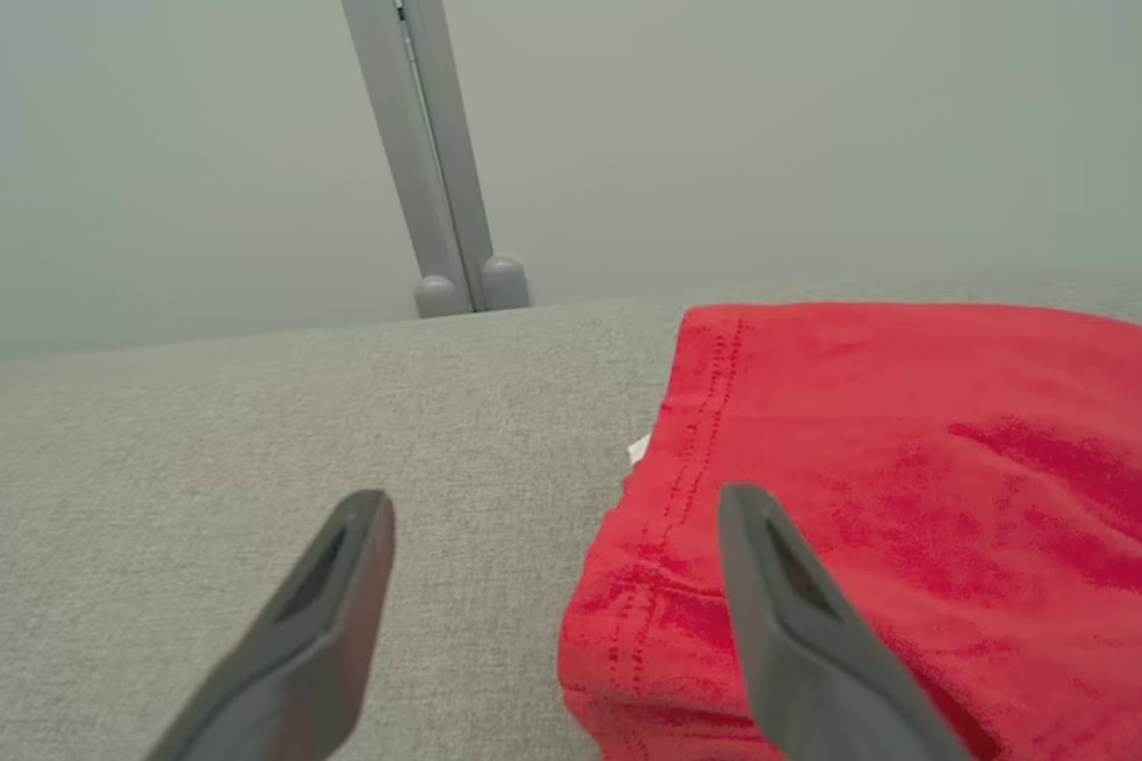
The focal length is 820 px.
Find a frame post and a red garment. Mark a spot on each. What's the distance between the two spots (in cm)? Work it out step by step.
Frame post: at (417, 101), depth ~ 62.2 cm
Red garment: at (1040, 516), depth ~ 17.1 cm
Offset across the image ~ 33.4 cm
Depth offset = 62.2 - 17.1 = 45.1 cm
Total distance = sqrt(offset across the image**2 + depth offset**2) = sqrt(33.4**2 + 45.1**2) = 56.1 cm
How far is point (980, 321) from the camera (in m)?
0.22
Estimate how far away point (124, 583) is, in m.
0.29
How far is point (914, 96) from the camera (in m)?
0.59
